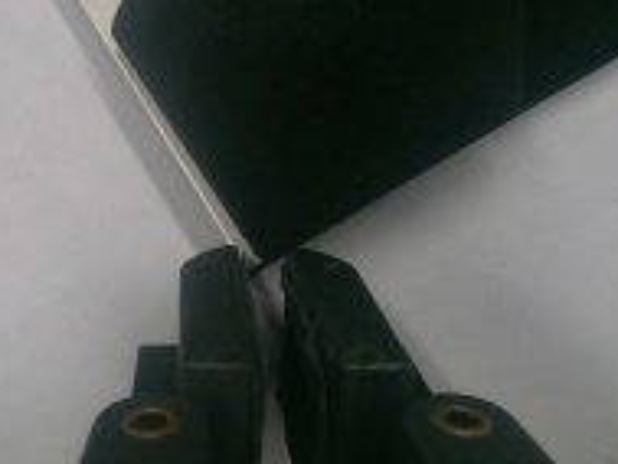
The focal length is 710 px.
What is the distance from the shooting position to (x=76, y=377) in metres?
0.108

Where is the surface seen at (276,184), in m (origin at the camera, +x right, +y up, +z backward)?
(-0.005, 0.007, -0.101)

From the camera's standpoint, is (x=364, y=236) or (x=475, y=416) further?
(x=364, y=236)

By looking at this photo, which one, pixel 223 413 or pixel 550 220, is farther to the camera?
pixel 550 220

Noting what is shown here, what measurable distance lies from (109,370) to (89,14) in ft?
0.212

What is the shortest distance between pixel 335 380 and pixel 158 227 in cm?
5.4

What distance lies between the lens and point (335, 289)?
8.8 cm

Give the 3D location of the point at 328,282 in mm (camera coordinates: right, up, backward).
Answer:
(2, -6, -89)

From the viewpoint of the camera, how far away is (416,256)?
0.119 metres

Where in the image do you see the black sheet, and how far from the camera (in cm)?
(426,44), 10.7 cm

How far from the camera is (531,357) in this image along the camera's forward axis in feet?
0.383

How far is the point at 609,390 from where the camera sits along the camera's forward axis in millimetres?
117

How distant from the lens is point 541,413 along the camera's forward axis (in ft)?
0.376

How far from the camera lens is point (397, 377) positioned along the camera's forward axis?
7.3 cm

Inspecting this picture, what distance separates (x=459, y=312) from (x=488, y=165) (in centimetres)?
2.6

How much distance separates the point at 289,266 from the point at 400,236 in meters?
0.029

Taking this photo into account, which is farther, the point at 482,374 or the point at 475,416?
the point at 482,374

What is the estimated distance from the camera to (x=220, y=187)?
10.1 cm
